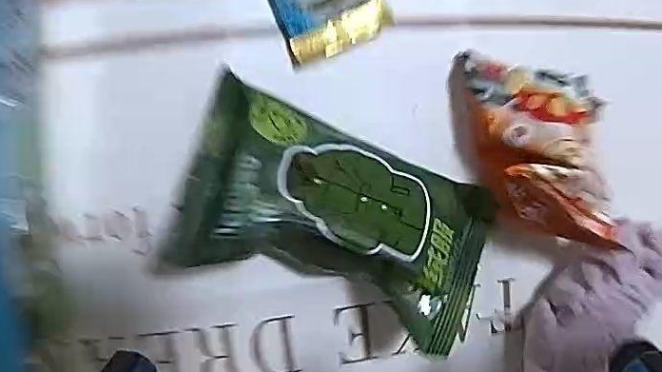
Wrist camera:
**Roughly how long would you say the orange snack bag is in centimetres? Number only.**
6.6

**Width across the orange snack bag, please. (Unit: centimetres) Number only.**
4.5

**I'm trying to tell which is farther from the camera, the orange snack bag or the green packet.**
orange snack bag

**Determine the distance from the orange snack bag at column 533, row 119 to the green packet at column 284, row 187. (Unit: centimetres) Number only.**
9.7

